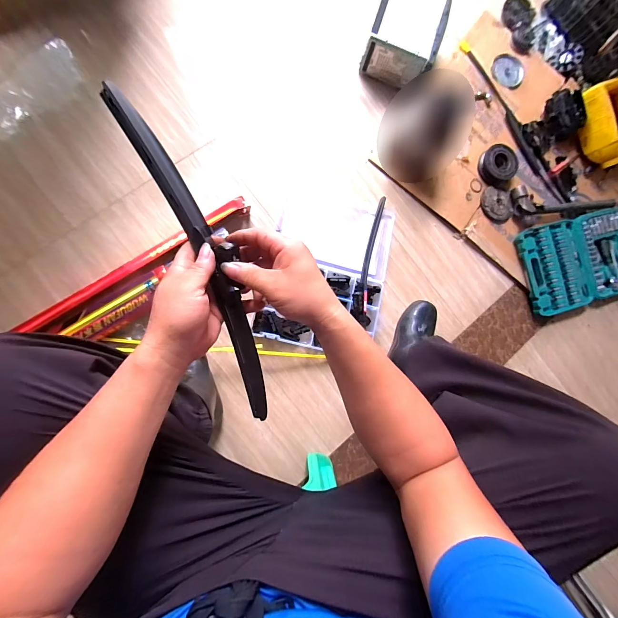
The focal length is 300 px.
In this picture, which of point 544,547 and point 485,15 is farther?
point 485,15

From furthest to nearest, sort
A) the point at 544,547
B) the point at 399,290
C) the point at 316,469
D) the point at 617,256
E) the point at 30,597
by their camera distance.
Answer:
the point at 617,256 → the point at 399,290 → the point at 316,469 → the point at 544,547 → the point at 30,597

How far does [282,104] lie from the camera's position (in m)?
0.845

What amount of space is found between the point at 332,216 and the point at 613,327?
942 mm

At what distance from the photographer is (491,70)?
2.941 feet

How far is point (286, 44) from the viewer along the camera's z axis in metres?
0.861

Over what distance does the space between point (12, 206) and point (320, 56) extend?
0.891 metres

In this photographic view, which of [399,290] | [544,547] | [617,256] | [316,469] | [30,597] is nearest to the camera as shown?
[30,597]

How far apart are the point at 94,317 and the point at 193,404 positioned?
1.019ft

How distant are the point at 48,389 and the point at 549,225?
1.130 meters

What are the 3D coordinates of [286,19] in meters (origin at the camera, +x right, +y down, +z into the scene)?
(-0.062, -0.811, 0.840)

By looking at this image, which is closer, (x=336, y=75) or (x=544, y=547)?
(x=544, y=547)

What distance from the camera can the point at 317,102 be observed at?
853 millimetres

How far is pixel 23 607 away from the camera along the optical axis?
8.43 inches

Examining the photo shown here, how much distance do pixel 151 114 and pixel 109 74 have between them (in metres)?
0.146

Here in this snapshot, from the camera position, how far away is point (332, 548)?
0.349 meters

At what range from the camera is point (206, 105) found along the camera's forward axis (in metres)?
0.796

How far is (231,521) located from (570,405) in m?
0.433

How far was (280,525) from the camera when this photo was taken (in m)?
0.373

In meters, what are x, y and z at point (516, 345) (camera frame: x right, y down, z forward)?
(0.591, 0.105, 0.855)

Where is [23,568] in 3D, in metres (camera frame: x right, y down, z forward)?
(-0.203, 0.185, 0.214)

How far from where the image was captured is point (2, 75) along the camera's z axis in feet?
2.518

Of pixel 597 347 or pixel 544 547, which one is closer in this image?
pixel 544 547
